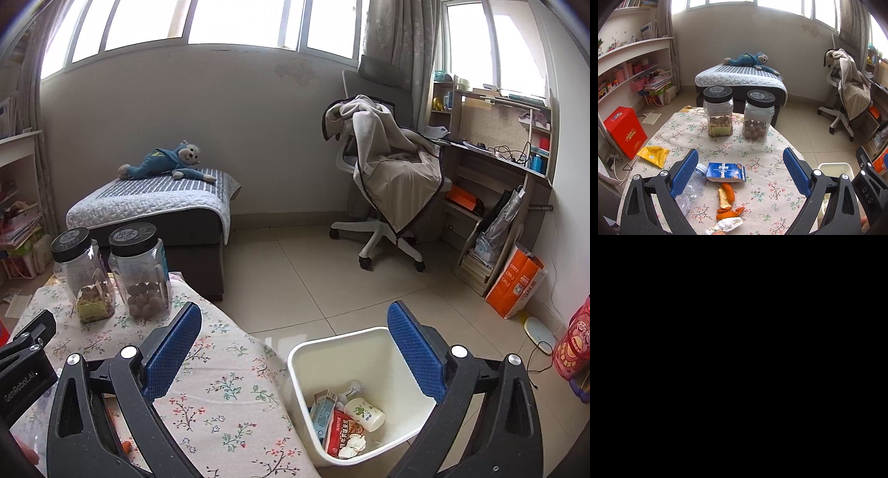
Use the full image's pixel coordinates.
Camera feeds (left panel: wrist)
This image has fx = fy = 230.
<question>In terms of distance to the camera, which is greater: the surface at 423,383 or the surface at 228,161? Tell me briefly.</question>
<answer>The surface at 228,161 is the farther one.</answer>
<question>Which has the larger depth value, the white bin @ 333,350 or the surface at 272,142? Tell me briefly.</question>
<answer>Farther: the surface at 272,142</answer>
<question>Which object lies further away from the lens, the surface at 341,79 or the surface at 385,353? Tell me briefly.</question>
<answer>The surface at 341,79 is the farther one.</answer>
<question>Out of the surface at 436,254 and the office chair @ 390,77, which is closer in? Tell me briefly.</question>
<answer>That's the office chair @ 390,77.</answer>
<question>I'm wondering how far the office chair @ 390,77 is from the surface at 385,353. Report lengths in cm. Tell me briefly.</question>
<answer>They're about 144.1 cm apart.</answer>
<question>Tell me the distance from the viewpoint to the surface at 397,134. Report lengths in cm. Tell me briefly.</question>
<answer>The surface at 397,134 sits about 88.8 cm away.</answer>
